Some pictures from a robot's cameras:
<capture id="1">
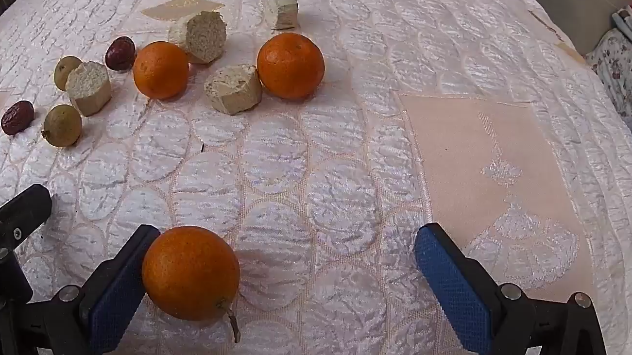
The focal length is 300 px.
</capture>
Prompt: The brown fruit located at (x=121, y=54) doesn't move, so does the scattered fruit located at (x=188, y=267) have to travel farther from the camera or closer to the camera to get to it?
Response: Farther

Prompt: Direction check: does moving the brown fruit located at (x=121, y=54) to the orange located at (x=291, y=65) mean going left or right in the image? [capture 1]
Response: Right

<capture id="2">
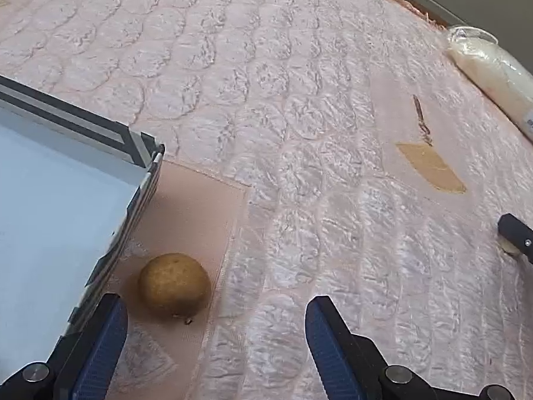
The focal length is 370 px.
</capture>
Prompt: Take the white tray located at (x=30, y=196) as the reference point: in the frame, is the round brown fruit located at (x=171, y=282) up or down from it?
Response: Down

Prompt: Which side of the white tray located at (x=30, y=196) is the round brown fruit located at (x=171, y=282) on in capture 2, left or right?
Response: Right

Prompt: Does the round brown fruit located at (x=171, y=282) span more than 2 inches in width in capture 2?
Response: No

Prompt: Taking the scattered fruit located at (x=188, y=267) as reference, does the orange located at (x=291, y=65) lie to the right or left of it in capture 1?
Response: Right

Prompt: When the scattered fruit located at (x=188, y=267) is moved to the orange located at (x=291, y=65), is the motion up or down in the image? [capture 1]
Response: Up

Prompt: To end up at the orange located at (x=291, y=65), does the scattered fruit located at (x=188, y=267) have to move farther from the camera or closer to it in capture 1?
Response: Farther

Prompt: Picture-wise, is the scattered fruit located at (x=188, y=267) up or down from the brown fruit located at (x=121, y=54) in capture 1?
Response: Down

